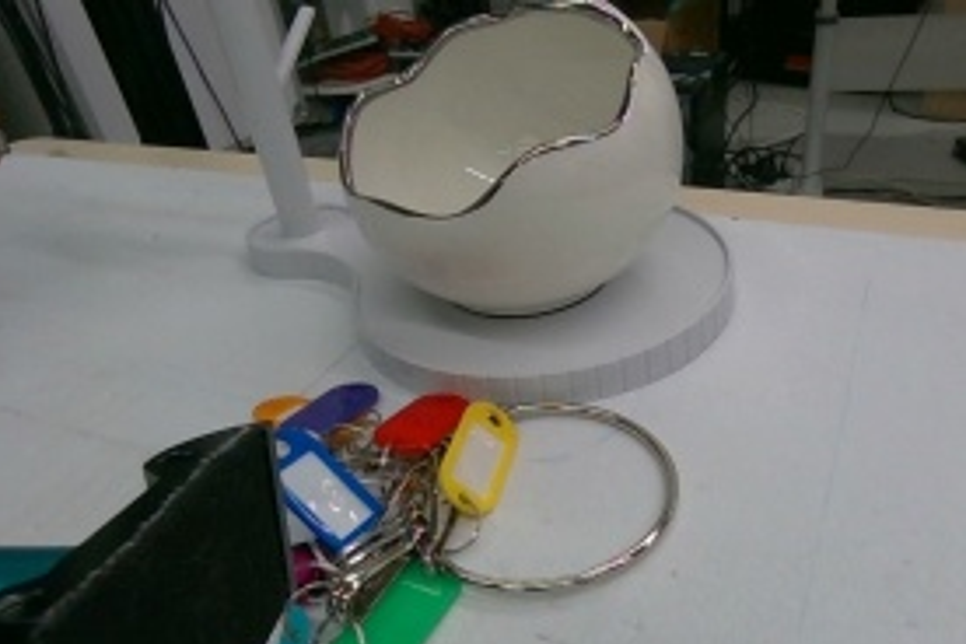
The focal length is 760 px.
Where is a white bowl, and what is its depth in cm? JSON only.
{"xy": [488, 222], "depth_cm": 25.4}
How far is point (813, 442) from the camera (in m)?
0.258
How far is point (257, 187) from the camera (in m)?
0.492
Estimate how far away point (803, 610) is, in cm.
20.6
